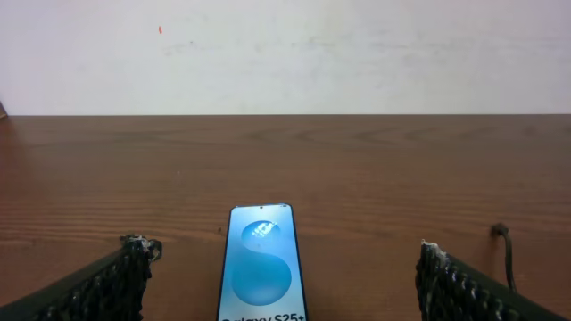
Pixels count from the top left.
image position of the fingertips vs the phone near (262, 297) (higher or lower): Higher
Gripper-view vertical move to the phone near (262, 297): Down
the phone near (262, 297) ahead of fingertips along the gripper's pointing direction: 104 mm
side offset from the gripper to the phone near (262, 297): 21 mm to the left
